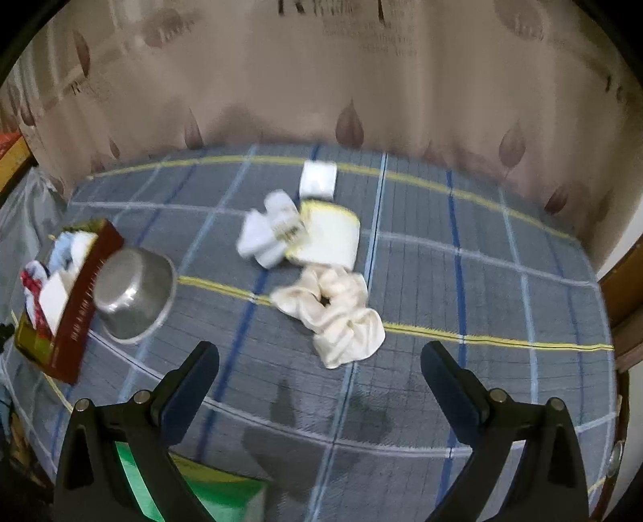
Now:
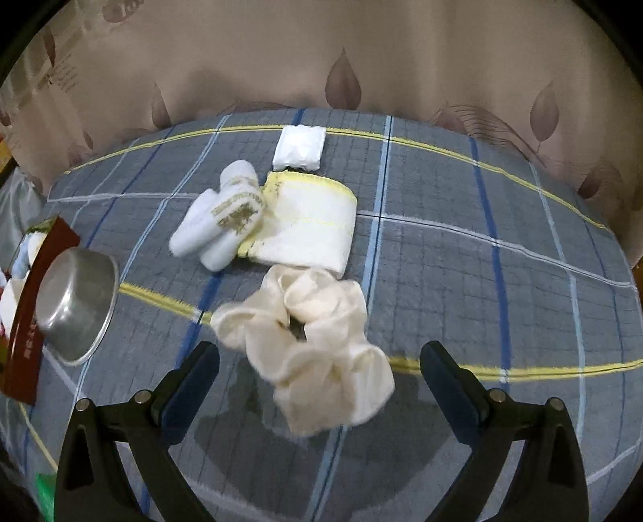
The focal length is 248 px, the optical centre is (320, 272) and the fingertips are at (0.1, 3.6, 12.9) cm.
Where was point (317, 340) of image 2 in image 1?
[339, 306]
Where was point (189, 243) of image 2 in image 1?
[252, 249]
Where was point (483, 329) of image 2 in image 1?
[445, 308]
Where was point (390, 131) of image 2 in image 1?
[385, 166]
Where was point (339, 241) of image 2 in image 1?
[349, 250]
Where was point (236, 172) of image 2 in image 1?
[282, 201]
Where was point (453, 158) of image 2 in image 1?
[432, 188]
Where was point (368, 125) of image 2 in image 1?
[369, 162]
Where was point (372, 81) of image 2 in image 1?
[373, 125]
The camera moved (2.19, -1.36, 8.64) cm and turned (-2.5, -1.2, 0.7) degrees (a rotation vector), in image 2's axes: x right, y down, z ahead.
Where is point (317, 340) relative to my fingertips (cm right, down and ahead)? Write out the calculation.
In image 1: (339, 306)
Lens distortion: small
Corrected for the turn = (339, 306) rotated by (2.5, 1.2, -0.7) degrees = (344, 295)
Shift in y = 295 - 340 = -45 px
Pixels from centre = 295 - 272 = 23 px
Depth = (focal length * move down - pixels from centre * move ahead) / shift = (248 * (-1.36) - 23 * 8.64) / (-45) = (-337.28 - 198.72) / (-45) = -536 / (-45) = 11.9 cm
Right of the camera = (x - centre x) * depth / focal length = (317 - 320) * 11.9 / 248 = -0.1 cm
Down from the camera = (y - centre y) * depth / focal length = (340 - 272) * 11.9 / 248 = 3.3 cm
Offset = (right, down, depth) - fingertips = (-0.1, 3.3, 11.9) - (0.1, 3.6, 12.9) = (-0.2, -0.3, -1.0) cm
Between the fingers? yes
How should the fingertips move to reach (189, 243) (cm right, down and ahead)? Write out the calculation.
In image 1: (252, 249)
Lens distortion: too large to triangulate
Estimated depth: about 13.6 cm
Right of the camera: about -8.0 cm
Down from the camera: about -1.7 cm
Offset = (right, down, depth) - fingertips = (-8.0, -1.7, 13.6) - (0.1, 3.6, 12.9) = (-8.1, -5.3, 0.7) cm
Between the fingers? no
